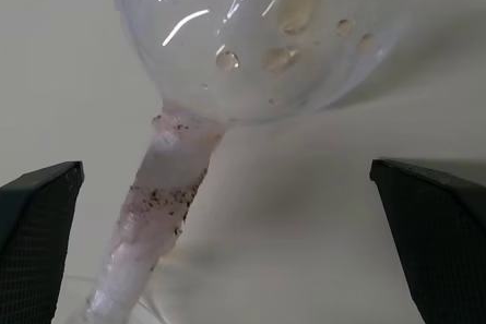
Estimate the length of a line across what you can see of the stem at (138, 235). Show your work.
Physical span ≈ 1.6 cm
Edge pixels: (117, 227), (169, 249)
Span in pixels = √((169 − 117)² + (249 − 227)²) = 56 px
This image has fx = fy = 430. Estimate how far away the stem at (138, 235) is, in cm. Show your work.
Distance = focal length × physical span / span in pixels = 430 × 1.6 / 56 = 12.3 cm
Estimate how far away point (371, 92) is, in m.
0.118
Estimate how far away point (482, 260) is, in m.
0.066
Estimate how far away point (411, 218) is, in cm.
8.6
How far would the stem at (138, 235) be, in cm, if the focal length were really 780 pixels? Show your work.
Distance = focal length × physical span / span in pixels = 780 × 1.6 / 56 = 22.3 cm
